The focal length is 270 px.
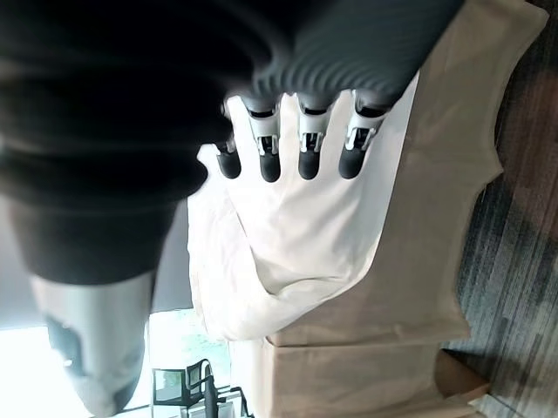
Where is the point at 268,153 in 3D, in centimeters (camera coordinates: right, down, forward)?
(0.2, -3.7, 14.6)

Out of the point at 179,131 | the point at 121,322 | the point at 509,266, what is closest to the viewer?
the point at 179,131

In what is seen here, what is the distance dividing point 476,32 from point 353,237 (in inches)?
11.92

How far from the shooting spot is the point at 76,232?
0.06 meters

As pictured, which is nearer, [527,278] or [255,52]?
[255,52]

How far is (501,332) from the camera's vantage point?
2.105 feet

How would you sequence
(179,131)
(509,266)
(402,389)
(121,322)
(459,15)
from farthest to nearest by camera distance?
(509,266), (402,389), (459,15), (121,322), (179,131)

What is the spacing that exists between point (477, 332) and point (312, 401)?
1.679 feet

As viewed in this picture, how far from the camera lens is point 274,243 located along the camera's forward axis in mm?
393

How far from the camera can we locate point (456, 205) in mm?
441

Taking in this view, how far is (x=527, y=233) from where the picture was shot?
0.59m

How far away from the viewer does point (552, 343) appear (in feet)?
1.81

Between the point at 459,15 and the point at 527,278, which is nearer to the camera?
the point at 459,15

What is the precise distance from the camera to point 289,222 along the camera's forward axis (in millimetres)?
374

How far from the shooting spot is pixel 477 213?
676 millimetres

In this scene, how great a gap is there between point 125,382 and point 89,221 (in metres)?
0.09

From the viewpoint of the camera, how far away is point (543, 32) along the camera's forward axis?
0.53 metres

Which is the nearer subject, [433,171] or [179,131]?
[179,131]

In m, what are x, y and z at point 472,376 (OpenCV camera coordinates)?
(0.516, 0.385, 0.682)

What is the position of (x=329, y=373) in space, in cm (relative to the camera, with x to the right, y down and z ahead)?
(10.4, 24.7, 45.1)

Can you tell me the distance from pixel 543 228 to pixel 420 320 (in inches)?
13.89

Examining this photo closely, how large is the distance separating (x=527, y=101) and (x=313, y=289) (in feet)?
2.06

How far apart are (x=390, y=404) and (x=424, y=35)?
683 millimetres
